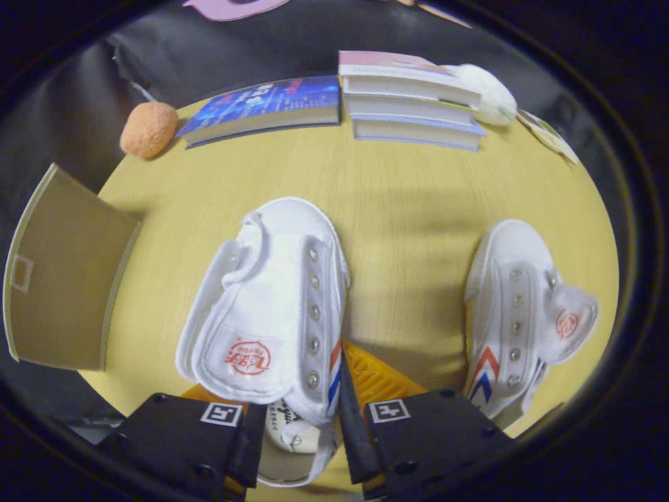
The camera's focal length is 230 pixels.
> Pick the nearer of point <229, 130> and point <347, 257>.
Point <347, 257>.
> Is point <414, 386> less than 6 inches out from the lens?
Yes.
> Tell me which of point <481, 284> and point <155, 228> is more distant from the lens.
Point <155, 228>.
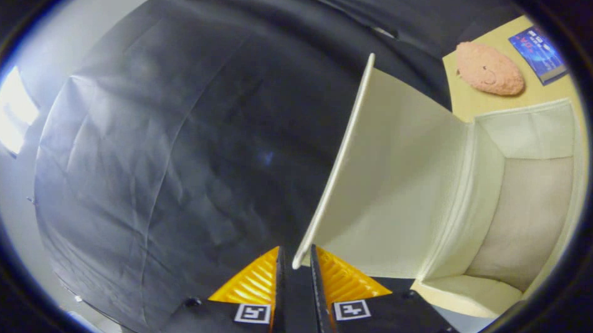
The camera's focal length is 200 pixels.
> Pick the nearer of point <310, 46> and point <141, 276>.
Point <141, 276>.
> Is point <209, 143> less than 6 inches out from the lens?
No.
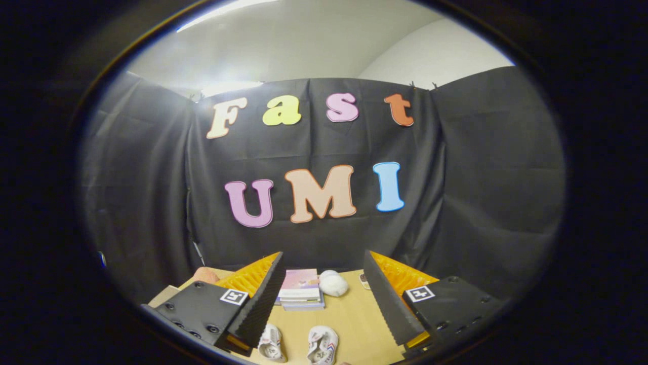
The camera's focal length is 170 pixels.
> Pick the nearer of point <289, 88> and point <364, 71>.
Point <289, 88>.
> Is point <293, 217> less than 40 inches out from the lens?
Yes.
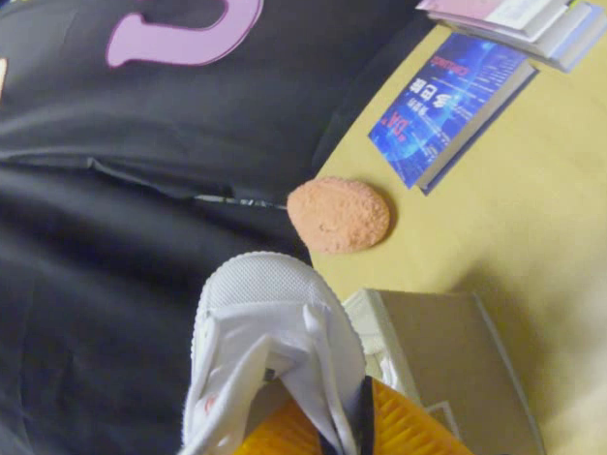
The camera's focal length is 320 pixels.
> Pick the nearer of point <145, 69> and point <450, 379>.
Point <450, 379>.
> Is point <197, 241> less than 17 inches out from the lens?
No.
